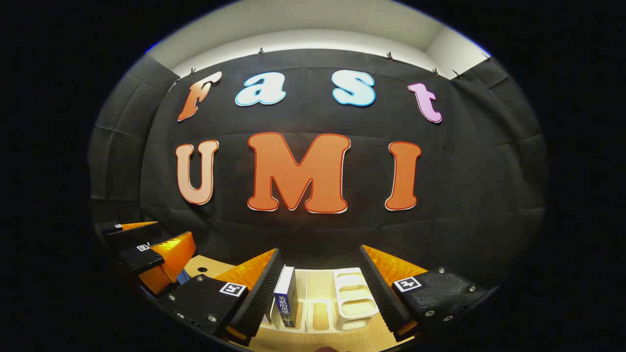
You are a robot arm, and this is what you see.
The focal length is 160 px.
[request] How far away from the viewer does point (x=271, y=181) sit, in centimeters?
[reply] approximately 50.5 cm
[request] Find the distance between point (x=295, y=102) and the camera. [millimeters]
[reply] approximately 527 mm
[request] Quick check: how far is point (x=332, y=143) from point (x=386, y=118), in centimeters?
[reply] approximately 26.1 cm
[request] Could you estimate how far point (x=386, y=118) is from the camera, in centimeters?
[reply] approximately 51.8 cm
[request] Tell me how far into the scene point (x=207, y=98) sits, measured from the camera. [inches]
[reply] approximately 20.0 in
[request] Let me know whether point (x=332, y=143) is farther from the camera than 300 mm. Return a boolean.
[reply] true
